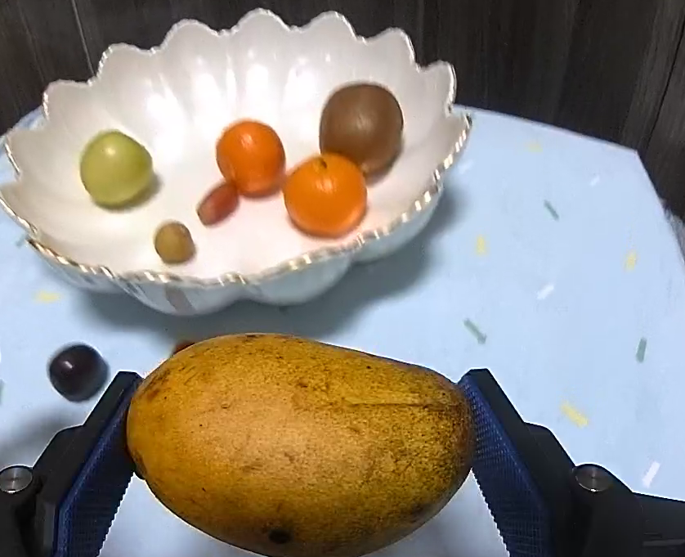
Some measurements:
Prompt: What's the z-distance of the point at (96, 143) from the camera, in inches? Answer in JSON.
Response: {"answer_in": 10.9}

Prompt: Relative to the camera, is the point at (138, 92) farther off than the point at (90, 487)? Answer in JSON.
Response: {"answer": true}

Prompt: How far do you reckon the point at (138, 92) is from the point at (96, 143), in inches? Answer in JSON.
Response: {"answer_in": 3.7}

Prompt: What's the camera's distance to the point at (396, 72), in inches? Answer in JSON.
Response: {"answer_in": 12.9}

